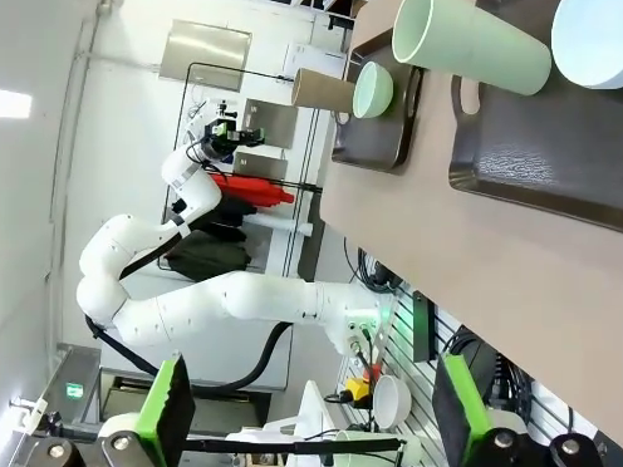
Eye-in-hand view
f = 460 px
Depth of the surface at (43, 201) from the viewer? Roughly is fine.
~364 cm.
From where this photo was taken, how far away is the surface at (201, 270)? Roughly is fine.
~434 cm.
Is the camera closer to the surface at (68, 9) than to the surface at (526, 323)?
No.
